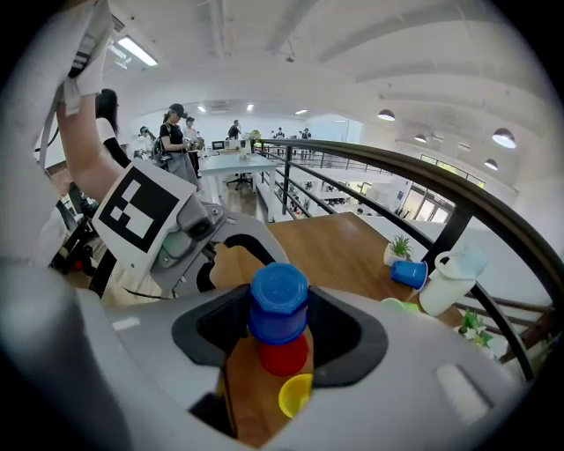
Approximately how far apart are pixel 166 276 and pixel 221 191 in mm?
2856

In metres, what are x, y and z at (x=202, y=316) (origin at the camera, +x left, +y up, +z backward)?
(0.033, -0.041, -0.045)

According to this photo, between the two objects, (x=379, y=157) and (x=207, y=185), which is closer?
(x=379, y=157)

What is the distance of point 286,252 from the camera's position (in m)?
0.355

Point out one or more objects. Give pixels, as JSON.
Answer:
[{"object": "red cup", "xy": [284, 354]}, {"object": "yellow cup", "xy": [296, 394]}]

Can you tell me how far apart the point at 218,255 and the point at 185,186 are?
273 mm

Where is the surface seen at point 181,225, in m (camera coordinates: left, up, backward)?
(0.079, -0.004, -0.095)

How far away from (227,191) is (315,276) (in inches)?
107.79

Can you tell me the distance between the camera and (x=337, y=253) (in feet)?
1.161

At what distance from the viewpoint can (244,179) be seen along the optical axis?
2964mm

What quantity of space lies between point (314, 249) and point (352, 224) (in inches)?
9.02

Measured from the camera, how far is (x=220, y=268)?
0.298 metres

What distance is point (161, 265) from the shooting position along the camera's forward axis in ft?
0.319

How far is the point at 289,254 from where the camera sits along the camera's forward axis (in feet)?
1.143

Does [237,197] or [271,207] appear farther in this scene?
[237,197]

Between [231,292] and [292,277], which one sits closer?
[231,292]

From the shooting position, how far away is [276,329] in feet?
0.285

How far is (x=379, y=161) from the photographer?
17.34 inches
